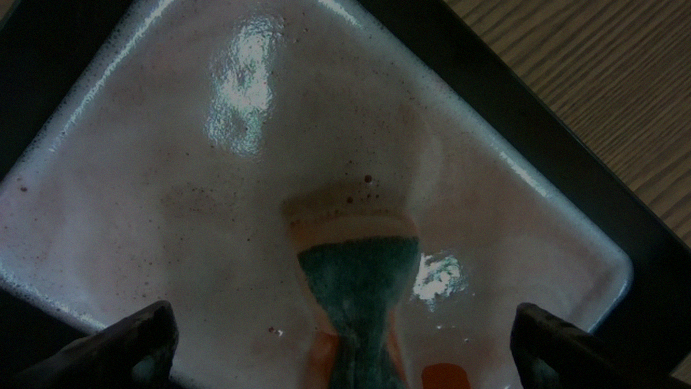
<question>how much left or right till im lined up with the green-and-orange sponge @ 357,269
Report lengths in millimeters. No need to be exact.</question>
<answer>Right by 5 mm.</answer>
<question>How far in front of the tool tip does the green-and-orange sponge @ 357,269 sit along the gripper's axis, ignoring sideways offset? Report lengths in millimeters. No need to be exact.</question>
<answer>30 mm.</answer>
